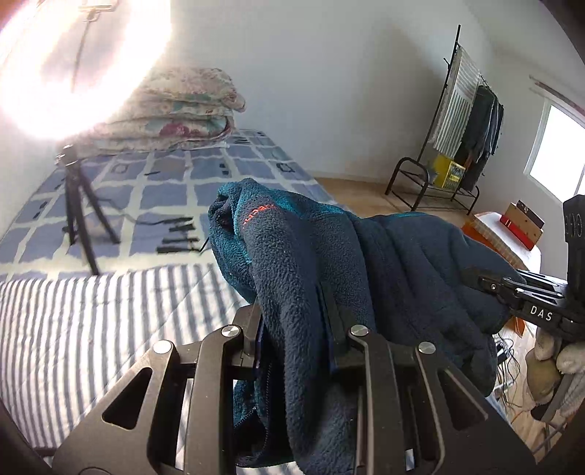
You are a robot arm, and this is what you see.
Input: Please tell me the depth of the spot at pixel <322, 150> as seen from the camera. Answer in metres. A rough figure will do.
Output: 1.60 m.
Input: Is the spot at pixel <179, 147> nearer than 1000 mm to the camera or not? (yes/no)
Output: Yes.
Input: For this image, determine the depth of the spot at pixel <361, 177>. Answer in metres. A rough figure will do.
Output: 1.89 m.
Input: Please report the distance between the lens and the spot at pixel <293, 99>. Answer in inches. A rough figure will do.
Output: 50 in.
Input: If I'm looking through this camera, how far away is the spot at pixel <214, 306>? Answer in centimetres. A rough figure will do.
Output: 30 cm.
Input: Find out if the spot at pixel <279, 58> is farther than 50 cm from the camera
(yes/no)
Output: Yes.
